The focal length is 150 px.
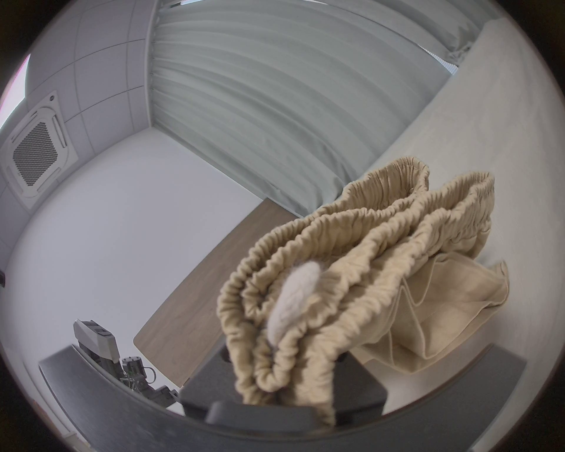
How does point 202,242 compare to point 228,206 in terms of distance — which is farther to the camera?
point 228,206

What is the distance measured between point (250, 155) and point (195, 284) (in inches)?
41.55

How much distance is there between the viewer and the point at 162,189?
1132mm

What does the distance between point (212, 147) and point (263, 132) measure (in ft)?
1.999

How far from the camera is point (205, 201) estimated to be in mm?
1218

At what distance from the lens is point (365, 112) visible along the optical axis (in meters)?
0.629

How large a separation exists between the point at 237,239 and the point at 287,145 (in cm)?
76.4

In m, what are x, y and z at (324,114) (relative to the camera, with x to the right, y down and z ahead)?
(0.249, -0.649, 0.739)

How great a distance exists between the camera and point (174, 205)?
110.4cm

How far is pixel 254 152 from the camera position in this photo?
1.155 metres

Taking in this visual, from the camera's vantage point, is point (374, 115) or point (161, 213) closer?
point (374, 115)

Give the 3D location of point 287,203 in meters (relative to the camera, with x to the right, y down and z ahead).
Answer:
(0.051, -0.207, 1.332)

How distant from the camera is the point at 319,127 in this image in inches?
31.83

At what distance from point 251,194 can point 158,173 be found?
980 mm

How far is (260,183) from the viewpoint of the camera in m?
1.332

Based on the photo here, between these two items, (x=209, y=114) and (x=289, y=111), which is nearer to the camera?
(x=289, y=111)

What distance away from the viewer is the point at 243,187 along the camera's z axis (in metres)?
1.425

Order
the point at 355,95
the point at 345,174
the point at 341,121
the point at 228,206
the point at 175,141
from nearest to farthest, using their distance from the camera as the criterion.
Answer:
1. the point at 355,95
2. the point at 341,121
3. the point at 345,174
4. the point at 228,206
5. the point at 175,141

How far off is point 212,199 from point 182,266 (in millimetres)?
611

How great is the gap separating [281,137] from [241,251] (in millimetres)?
846

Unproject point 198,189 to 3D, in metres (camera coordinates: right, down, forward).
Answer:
(-0.751, -0.339, 1.260)

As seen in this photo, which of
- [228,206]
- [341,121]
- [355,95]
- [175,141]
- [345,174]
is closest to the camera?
[355,95]

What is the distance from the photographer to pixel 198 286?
2.777ft
